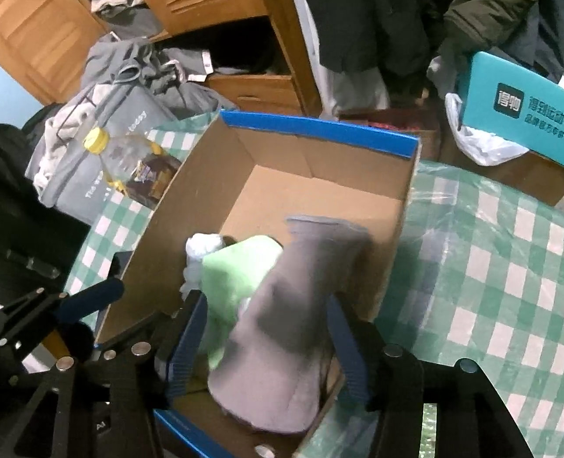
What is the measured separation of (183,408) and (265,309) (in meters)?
0.128

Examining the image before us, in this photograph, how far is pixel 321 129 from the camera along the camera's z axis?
0.244m

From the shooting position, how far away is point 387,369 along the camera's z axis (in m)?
0.069

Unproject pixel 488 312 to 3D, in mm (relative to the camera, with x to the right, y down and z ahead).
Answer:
(224, 89, 217)

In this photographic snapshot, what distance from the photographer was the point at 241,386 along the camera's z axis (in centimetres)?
21.3

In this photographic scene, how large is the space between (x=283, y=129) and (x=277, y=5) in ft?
1.604

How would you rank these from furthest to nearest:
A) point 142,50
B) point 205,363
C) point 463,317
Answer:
point 142,50, point 205,363, point 463,317

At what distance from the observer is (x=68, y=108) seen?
41.6 centimetres

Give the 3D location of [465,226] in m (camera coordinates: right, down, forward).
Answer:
(0.206, -0.003, 0.251)

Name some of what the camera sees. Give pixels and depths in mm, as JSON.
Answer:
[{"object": "green cloth", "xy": [233, 271], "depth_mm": 278}, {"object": "grey sock", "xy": [277, 332], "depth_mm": 213}]

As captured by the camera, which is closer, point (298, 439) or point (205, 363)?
point (298, 439)

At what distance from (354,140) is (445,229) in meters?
0.140

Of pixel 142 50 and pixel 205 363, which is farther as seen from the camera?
pixel 142 50

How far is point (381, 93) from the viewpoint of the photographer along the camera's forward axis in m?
0.677

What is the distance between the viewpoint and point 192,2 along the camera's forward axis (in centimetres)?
50.7

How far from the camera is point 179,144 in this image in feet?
1.495

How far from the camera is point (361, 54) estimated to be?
1.339ft

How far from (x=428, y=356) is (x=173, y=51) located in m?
1.083
